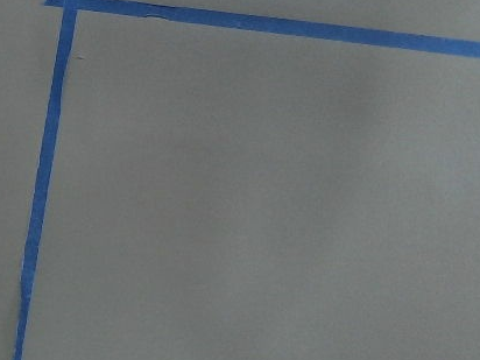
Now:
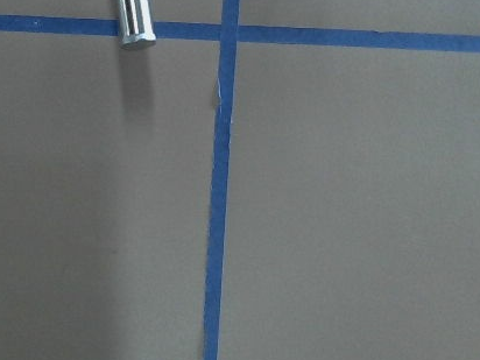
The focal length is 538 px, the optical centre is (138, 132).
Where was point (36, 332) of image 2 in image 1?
out of view
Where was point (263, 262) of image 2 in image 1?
out of view
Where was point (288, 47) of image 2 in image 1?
out of view
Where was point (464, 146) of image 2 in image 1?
out of view
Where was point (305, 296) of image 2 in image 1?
out of view
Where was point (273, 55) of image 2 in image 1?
out of view
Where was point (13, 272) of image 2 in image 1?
[465, 299]
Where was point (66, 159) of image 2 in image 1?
out of view
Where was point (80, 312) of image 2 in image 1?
out of view
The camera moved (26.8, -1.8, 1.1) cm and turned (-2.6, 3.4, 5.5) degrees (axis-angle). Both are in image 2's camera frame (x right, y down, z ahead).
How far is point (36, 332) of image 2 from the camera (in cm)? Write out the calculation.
In image 1: out of view, so can't triangulate
Depth by eye: about 33.6 cm
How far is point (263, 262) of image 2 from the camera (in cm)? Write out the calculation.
In image 1: out of view, so can't triangulate
Depth by eye: about 32.7 cm
